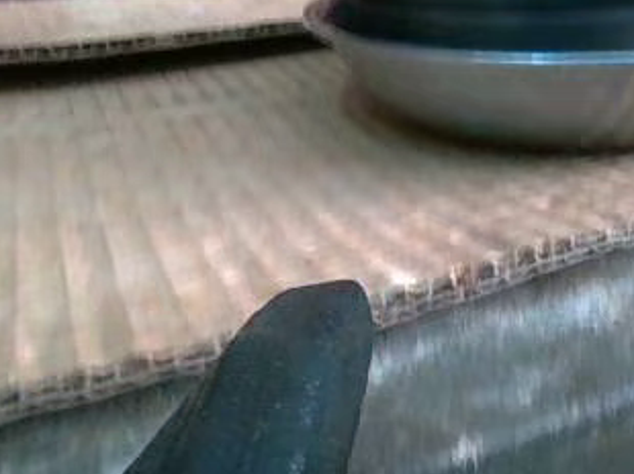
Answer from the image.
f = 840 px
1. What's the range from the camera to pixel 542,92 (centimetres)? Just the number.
17.4
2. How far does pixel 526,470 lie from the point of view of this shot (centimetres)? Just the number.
11.9
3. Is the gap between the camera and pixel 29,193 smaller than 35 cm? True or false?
true
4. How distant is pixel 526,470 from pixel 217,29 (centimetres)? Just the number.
22.4
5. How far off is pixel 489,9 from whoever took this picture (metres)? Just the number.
0.182
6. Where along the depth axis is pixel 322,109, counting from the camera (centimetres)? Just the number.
25.0
